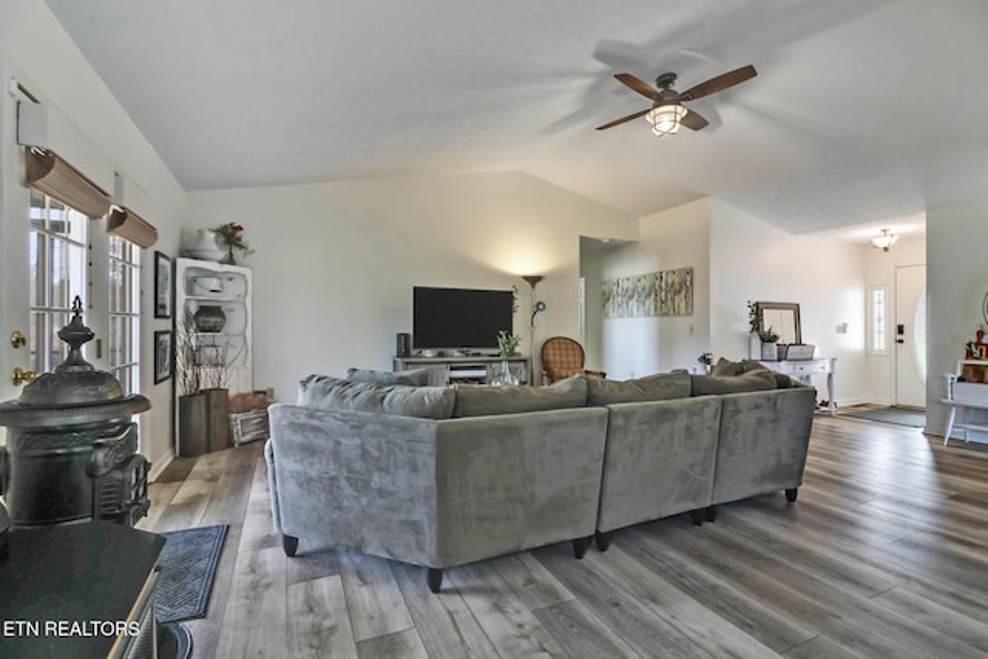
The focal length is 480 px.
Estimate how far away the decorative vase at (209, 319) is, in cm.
459.4
